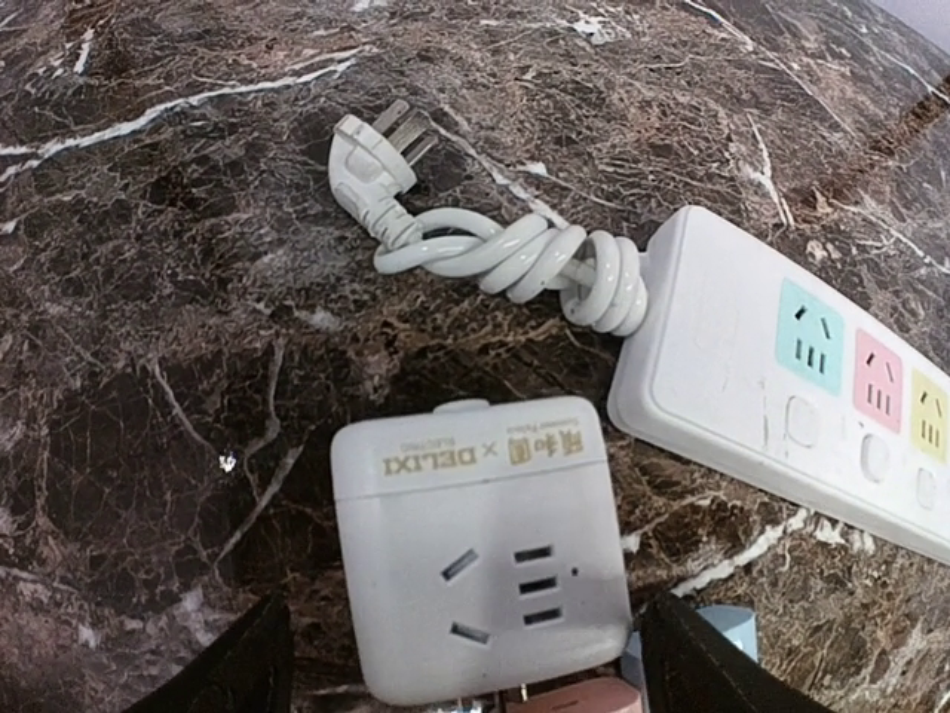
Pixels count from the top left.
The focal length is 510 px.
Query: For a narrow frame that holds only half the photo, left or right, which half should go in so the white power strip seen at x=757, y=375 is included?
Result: right
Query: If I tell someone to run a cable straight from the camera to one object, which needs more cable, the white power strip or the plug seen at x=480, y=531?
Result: the white power strip
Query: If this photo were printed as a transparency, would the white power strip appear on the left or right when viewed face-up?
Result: right
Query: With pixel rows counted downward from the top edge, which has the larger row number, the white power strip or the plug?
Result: the plug
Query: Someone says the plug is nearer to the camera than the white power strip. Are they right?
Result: yes
